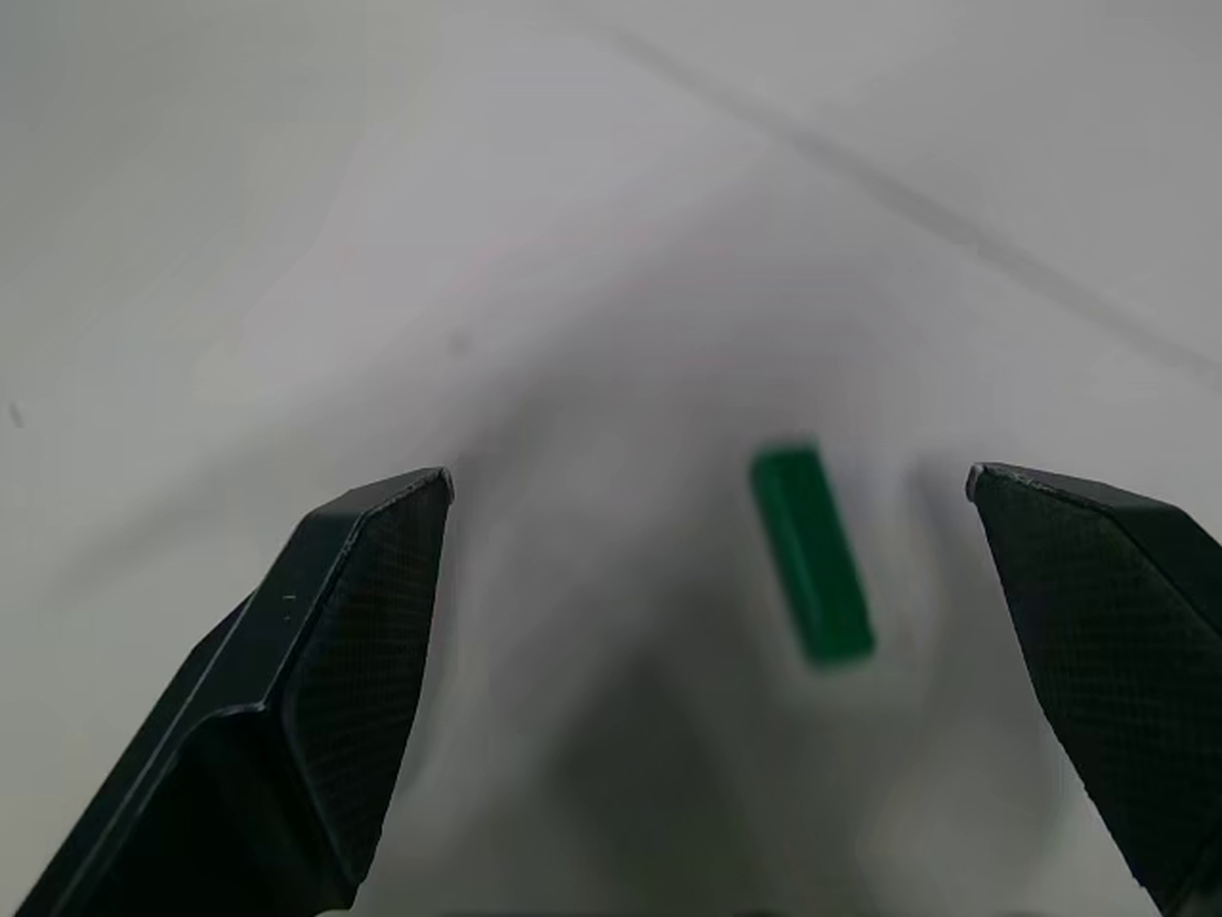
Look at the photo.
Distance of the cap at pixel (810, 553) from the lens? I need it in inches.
4 in
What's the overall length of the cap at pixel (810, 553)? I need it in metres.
0.04 m
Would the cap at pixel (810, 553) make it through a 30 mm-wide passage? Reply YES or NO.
YES
